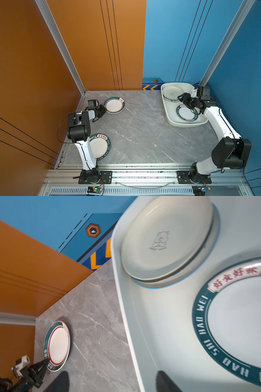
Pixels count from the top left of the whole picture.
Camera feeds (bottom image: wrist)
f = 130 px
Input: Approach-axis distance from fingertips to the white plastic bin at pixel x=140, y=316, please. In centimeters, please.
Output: 20.6 cm
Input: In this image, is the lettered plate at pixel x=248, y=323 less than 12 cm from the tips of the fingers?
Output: no
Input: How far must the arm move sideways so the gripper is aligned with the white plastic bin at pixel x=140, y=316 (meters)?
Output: right: 0.075 m
